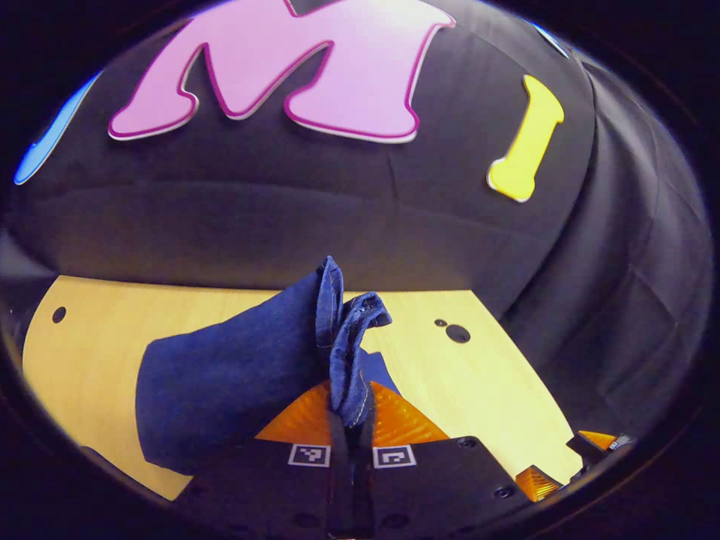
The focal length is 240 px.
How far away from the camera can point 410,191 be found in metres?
0.298

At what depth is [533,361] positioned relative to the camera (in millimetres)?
583

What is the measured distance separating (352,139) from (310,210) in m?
0.111

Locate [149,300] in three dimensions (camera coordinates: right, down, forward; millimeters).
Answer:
(-391, 62, 316)

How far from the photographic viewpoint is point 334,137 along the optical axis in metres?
0.219

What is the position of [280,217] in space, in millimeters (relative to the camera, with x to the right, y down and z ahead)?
(-99, -75, 280)

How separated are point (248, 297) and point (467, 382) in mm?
414

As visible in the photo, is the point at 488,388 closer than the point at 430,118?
No

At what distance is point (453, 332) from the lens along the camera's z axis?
42.7 centimetres

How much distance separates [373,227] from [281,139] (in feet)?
0.597

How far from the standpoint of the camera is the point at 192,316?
0.326 meters

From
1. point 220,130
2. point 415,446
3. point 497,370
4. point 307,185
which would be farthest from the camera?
point 497,370

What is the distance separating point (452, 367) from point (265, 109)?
479mm

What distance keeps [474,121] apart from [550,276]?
54.7 cm

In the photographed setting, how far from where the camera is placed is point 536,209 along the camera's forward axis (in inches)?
14.81

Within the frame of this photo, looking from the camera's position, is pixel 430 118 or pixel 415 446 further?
pixel 430 118

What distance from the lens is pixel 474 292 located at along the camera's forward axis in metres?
0.547

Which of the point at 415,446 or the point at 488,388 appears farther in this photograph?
the point at 488,388

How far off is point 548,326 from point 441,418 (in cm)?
53.1

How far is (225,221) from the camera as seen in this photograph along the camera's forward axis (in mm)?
261

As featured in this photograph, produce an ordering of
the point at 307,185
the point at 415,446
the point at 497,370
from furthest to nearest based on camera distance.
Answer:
1. the point at 497,370
2. the point at 307,185
3. the point at 415,446

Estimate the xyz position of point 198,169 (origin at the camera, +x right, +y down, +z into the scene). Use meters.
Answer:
(-0.176, -0.127, 0.197)

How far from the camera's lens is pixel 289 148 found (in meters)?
0.216
